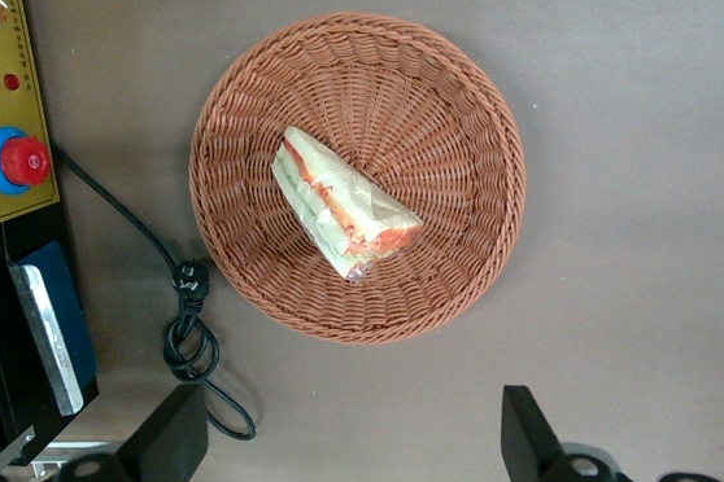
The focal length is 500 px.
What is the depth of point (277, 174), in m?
0.454
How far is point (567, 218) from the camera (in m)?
0.489
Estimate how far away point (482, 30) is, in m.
0.441
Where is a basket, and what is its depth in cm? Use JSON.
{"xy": [375, 86], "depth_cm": 44.7}
